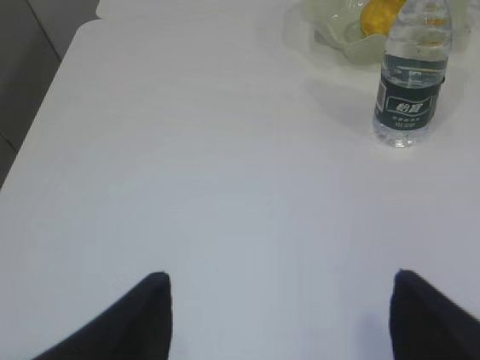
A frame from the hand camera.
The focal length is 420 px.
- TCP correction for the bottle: 4.7 in right and 2.2 in up
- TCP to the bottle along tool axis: 10.8 in
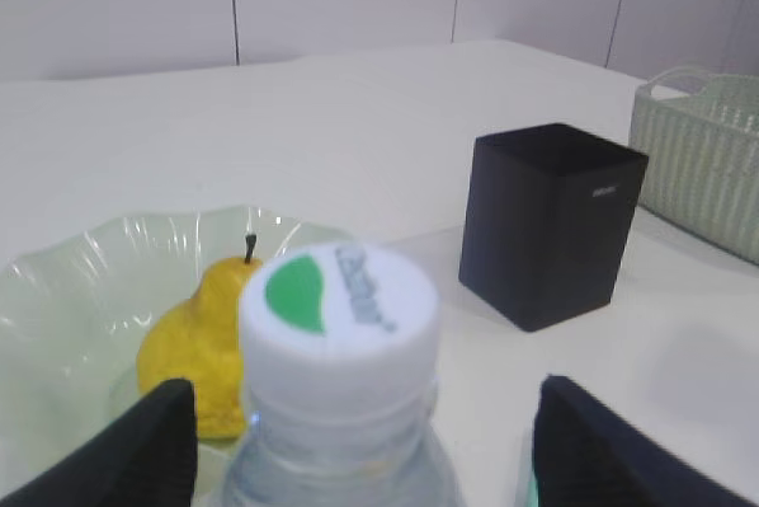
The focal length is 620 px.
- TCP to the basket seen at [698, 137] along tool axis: 14.6 in
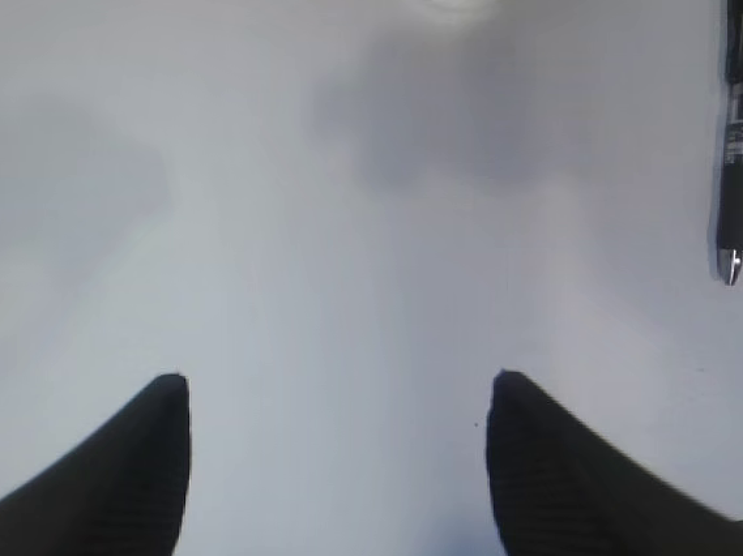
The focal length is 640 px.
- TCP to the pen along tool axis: 6.8 in
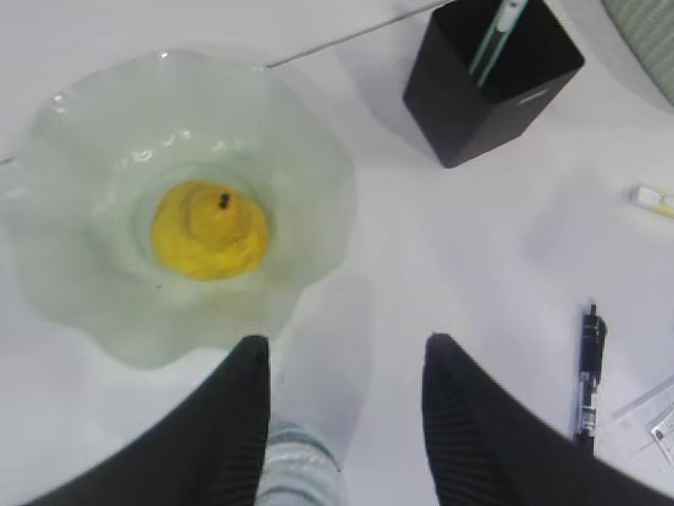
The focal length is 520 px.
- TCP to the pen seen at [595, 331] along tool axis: 8.9 in
